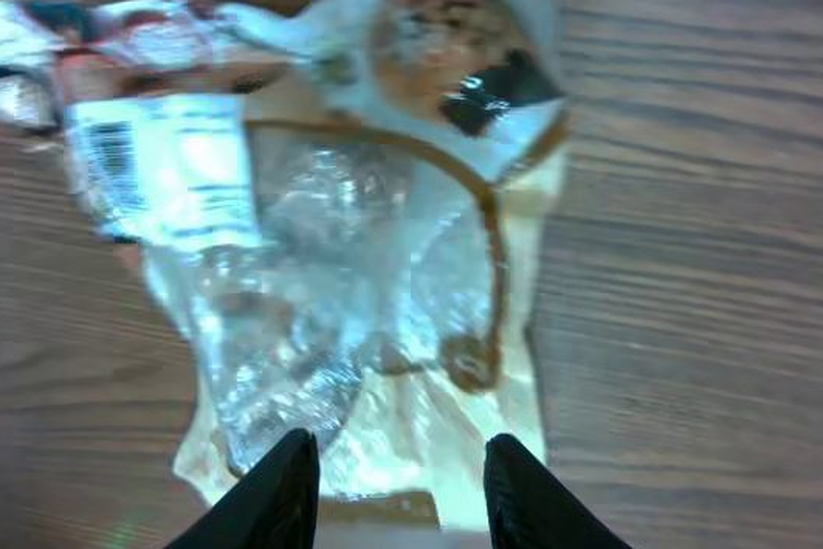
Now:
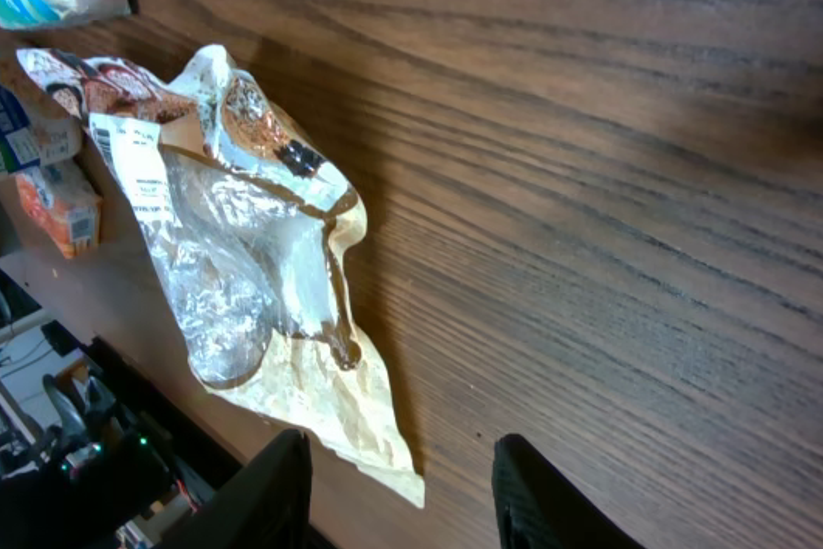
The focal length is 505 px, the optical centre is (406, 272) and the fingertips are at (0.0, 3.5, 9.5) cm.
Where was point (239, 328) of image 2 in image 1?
[310, 384]
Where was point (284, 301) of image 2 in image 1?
[390, 326]
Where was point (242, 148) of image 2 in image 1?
[393, 105]
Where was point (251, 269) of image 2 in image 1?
[350, 289]
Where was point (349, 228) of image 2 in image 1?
[528, 195]
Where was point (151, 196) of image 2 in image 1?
[208, 209]
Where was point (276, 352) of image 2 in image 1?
[370, 401]
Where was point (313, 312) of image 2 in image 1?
[433, 329]
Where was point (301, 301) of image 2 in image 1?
[414, 320]
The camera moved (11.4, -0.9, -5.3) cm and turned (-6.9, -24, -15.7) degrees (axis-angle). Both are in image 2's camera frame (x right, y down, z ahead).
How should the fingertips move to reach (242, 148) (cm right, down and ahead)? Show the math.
In image 1: (393, 105)
Lens distortion: small
With the camera's turn undone = (393, 105) rotated by (6.9, 24, 15.7) degrees = (683, 47)
Shift in x = 683 - 242 = 441 px
Pixels from centre = 683 - 406 = 277 px
Depth = (focal length * move right - pixels from centre * move ahead) / shift = (505 * 11.4 - 277 * (-5.3)) / 441 = (5757 - (-1468.1)) / 441 = 7225.1 / 441 = 16.4 cm
Right of the camera = (x - centre x) * depth / focal length = (242 - 406) * 16.4 / 505 = -5.3 cm
Down from the camera = (y - centre y) * depth / focal length = (148 - 272) * 16.4 / 505 = -4.0 cm
Offset = (right, down, depth) - fingertips = (-5.3, -4.0, 16.4) - (0.0, 3.5, 9.5) = (-5.3, -7.5, 6.9) cm
Is that point where the fingertips would close? no
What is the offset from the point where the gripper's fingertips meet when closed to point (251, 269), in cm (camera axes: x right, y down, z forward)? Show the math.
In image 1: (350, 289)
Lens distortion: small
With the camera's turn undone = (350, 289) rotated by (6.9, 24, 15.7) degrees = (571, 241)
Shift in x = 571 - 251 = 320 px
Pixels from centre = 571 - 406 = 165 px
Depth = (focal length * move right - pixels from centre * move ahead) / shift = (505 * 11.4 - 165 * (-5.3)) / 320 = (5757 - (-874.5)) / 320 = 6631.5 / 320 = 20.7 cm
Right of the camera = (x - centre x) * depth / focal length = (251 - 406) * 20.7 / 505 = -6.4 cm
Down from the camera = (y - centre y) * depth / focal length = (269 - 272) * 20.7 / 505 = -0.1 cm
Offset = (right, down, depth) - fingertips = (-6.4, -0.1, 20.7) - (0.0, 3.5, 9.5) = (-6.4, -3.6, 11.2) cm
Is that point where the fingertips would close? no
